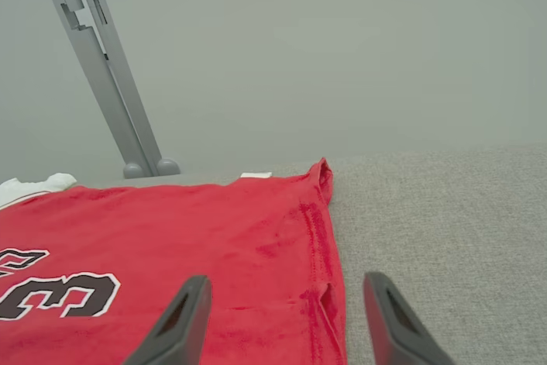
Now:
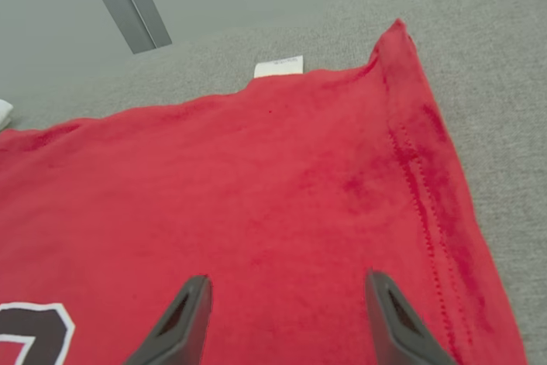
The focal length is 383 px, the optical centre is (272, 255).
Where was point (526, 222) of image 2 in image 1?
out of view
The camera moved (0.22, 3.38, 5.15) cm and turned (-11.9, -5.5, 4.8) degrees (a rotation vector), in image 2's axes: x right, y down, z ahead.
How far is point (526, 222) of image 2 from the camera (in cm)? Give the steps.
Same point in image 1: out of view, so can't triangulate
Depth ≈ 12.5 cm
